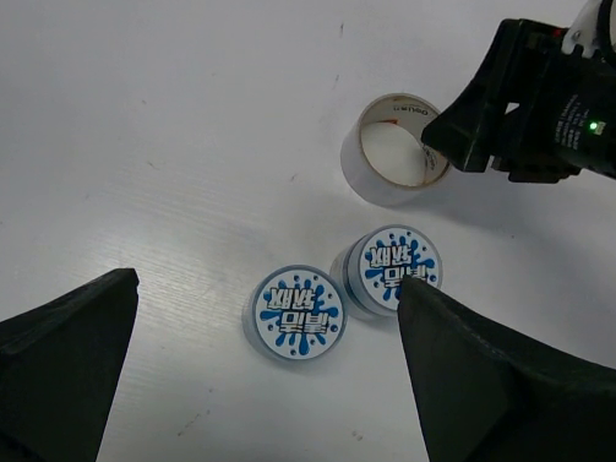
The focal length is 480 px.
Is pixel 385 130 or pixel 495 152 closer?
pixel 495 152

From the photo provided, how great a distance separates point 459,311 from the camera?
0.109m

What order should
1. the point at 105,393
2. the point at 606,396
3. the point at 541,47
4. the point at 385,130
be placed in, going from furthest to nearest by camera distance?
the point at 385,130
the point at 541,47
the point at 105,393
the point at 606,396

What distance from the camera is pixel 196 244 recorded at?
0.378m

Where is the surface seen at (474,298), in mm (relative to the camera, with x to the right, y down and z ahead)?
(143, 58, 419)

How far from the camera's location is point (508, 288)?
42.8 cm

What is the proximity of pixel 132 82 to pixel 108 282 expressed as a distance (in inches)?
12.50

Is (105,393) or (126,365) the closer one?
(105,393)

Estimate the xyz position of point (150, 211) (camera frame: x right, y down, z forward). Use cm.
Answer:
(-12.6, -1.6, 37.6)

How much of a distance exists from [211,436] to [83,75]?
306 mm

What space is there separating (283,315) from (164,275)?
4.42 inches

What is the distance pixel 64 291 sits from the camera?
1.144 feet

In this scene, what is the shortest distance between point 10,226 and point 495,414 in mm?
373

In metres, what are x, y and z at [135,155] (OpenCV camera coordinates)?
(-0.140, -0.062, 0.384)

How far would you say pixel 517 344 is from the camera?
9.1 cm

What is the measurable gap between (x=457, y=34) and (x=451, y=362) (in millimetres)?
454

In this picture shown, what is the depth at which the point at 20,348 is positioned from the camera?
0.273 feet

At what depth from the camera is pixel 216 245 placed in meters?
0.381

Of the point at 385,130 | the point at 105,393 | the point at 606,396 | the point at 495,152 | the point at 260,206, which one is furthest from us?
the point at 385,130

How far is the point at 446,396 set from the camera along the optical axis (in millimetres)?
105

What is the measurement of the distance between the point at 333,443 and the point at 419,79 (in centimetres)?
33.0

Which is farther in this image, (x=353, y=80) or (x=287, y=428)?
(x=353, y=80)

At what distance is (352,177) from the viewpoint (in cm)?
40.5
